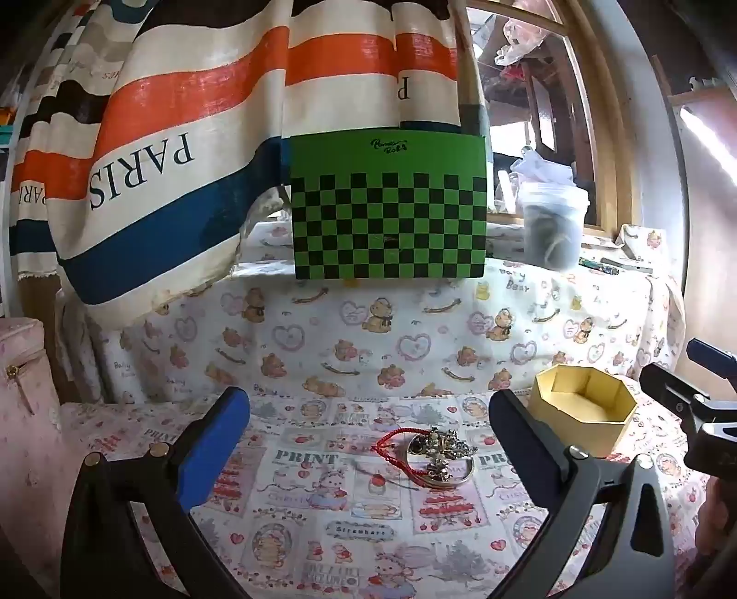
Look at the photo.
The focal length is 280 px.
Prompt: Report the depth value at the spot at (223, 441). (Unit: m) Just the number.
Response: 0.080

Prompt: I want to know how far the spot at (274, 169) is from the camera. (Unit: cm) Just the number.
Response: 22.6

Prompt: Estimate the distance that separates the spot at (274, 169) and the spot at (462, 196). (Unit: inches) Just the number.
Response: 6.6

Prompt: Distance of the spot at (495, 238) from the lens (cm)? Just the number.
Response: 35.9

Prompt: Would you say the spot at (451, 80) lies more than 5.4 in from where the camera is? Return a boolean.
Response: True

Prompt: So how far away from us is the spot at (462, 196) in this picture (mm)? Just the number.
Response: 220

